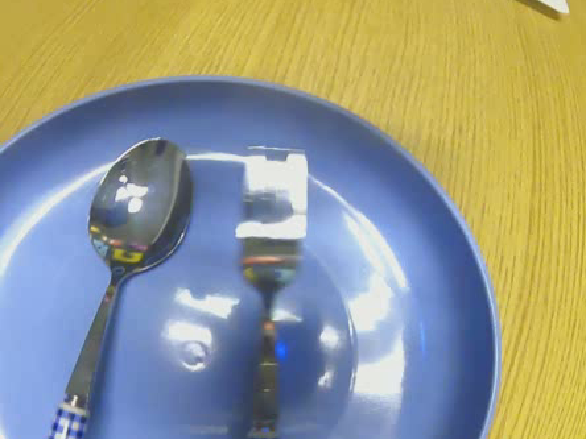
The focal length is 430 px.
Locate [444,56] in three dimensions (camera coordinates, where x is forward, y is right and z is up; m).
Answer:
(0.222, 0.085, 0.112)

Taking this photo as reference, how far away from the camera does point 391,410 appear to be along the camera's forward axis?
136 millimetres

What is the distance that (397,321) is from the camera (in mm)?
151

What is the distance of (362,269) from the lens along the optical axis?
0.158 m

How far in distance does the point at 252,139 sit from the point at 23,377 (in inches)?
5.37

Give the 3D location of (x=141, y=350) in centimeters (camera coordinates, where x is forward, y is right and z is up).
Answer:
(13.9, -5.4, -5.1)

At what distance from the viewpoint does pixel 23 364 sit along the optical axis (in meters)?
0.130

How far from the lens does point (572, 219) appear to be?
7.46 inches

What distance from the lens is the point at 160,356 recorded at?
139 millimetres

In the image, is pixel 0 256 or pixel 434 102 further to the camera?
pixel 434 102

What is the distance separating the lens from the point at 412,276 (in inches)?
6.17

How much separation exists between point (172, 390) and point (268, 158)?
0.103 metres

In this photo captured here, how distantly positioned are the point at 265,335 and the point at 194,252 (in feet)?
0.143

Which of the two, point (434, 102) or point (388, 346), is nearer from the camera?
point (388, 346)

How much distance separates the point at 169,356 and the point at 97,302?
3.6 centimetres

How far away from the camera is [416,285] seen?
156 mm

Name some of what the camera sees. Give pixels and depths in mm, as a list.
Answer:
- plate (201, 313): 147 mm
- fork (269, 260): 151 mm
- round worktop (360, 46): 216 mm
